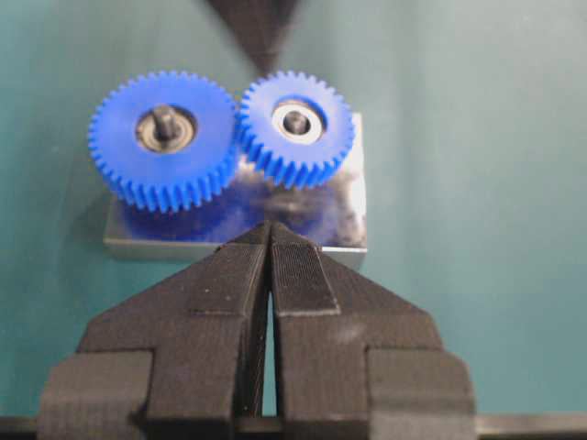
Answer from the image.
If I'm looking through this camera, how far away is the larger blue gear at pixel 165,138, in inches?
11
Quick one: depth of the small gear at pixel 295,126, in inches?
11
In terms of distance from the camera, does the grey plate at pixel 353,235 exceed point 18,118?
nope
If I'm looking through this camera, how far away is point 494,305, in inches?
12
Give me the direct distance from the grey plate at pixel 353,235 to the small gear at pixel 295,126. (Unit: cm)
7
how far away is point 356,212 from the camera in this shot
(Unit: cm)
30
